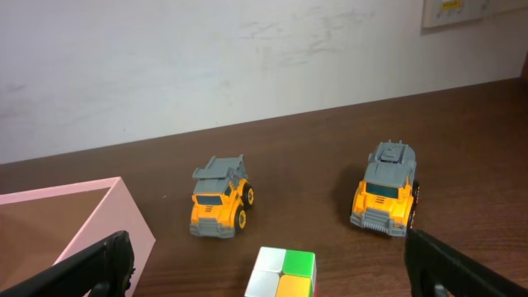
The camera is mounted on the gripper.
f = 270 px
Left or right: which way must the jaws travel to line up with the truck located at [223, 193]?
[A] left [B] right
[A] left
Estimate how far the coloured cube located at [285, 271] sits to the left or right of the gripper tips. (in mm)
right: 19 millimeters
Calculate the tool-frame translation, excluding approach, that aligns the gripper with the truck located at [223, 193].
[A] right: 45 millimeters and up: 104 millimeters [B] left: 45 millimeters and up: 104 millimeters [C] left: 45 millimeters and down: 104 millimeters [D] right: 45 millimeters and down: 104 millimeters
[C] left: 45 millimeters and down: 104 millimeters
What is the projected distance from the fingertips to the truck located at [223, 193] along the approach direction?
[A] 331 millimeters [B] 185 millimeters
[B] 185 millimeters
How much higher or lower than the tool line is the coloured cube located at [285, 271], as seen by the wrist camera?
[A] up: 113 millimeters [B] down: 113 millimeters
[B] down: 113 millimeters
